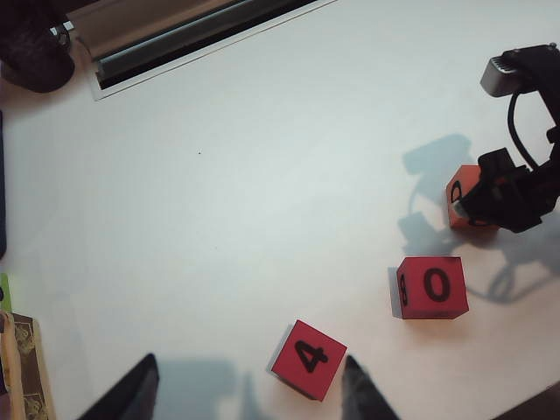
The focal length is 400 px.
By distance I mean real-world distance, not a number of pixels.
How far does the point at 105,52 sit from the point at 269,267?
0.425 metres

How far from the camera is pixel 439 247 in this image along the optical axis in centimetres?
43.1

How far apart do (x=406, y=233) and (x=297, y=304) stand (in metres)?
0.144

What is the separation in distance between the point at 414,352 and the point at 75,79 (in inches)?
22.72

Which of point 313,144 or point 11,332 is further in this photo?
point 313,144

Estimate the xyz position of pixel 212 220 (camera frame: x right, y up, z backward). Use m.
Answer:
(-0.089, -0.011, -0.470)

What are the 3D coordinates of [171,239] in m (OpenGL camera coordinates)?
(-0.135, -0.033, -0.465)

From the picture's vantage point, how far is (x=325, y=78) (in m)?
0.539

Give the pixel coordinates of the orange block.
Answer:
(455, 210)

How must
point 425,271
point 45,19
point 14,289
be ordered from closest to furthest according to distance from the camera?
1. point 425,271
2. point 14,289
3. point 45,19

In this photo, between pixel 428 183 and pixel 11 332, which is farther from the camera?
pixel 428 183

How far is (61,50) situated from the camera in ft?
1.850

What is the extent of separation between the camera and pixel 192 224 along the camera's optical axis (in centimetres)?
47.0

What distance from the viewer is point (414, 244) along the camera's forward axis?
435 mm

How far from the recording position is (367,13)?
22.83 inches

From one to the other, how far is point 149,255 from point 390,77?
1.252 ft

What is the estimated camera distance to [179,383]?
40.0 cm

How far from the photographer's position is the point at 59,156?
0.528 m
